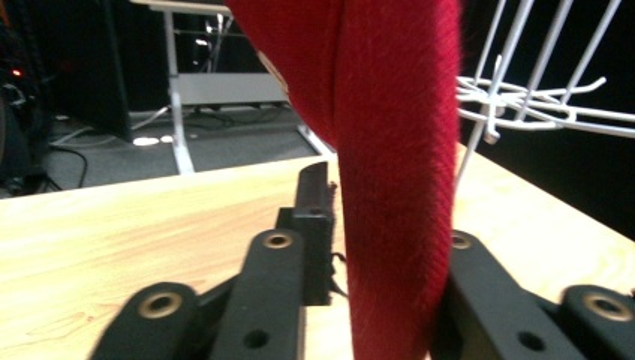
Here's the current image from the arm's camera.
**When you look at this photo, can you tell me which of the two, the spot at <256, 158> or the spot at <438, 162>, is positioned farther away from the camera that took it?**
The spot at <256, 158> is further.

**What's the depth of the red fabric at pixel <397, 150> in this frame in m?**
Approximately 0.061m.

**Estimate the distance between the camera and the spot at <213, 110>. Answer in m.**
Maybe 2.086m.

**Of the spot at <158, 114> and the spot at <208, 260>, which one is farther from the camera?**
That would be the spot at <158, 114>.

**is the spot at <617, 98> nearer to camera compared to the spot at <23, 102>**
yes

**What's the 3D distance the red fabric at pixel <397, 150> to the spot at <438, 162> in m?**
Around 0.008m, point to point.

